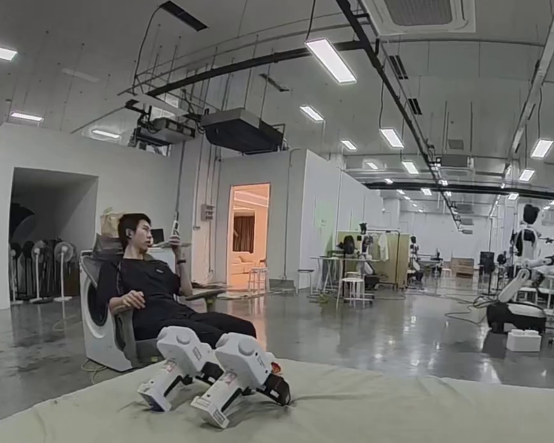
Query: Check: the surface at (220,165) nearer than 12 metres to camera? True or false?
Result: true
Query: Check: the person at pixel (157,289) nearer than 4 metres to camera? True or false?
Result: true
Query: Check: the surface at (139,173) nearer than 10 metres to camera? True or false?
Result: true
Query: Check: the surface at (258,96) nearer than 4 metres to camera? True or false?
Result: false
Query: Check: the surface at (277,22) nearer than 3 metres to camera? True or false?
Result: false
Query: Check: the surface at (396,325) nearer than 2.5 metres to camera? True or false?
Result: false
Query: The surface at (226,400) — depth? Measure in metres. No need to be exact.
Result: ~0.7 metres
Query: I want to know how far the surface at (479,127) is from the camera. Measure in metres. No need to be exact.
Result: ~6.8 metres
